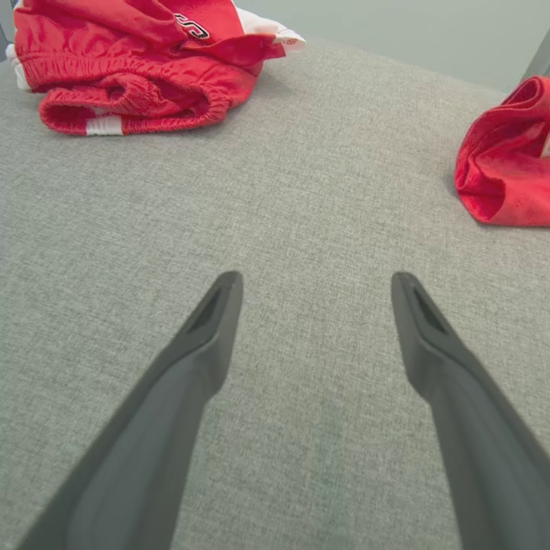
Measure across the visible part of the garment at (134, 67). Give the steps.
Physical span ~ 14.8 cm
Edge pixels: (14, 67), (260, 67)
Apparent span = 260 - 14 = 246 px
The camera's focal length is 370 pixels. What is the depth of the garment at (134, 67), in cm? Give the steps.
Depth = focal length * physical span / apparent span = 370 * 14.8 / 246 = 22.3 cm
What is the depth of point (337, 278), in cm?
17.6
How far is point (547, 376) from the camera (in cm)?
16.3
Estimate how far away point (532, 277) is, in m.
0.194
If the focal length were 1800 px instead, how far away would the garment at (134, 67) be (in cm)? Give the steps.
Depth = focal length * physical span / apparent span = 1800 * 14.8 / 246 = 108.3 cm
